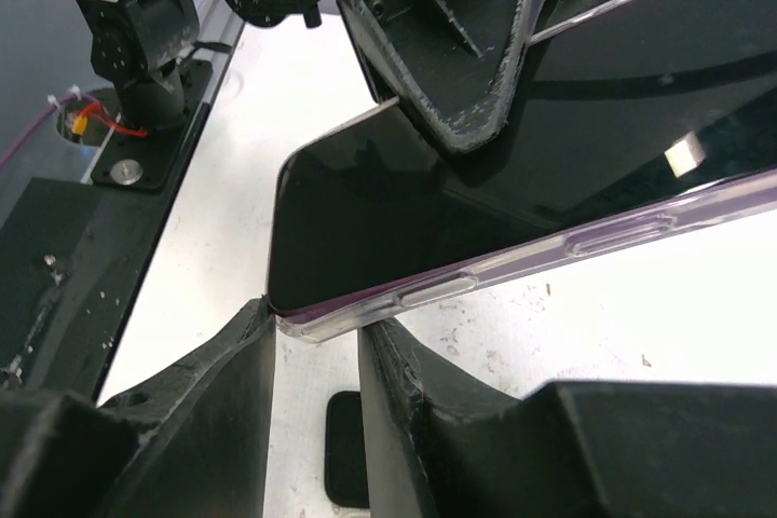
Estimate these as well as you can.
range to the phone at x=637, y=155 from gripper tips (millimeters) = 95
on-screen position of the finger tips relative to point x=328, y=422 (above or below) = above
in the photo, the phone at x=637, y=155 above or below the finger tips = above
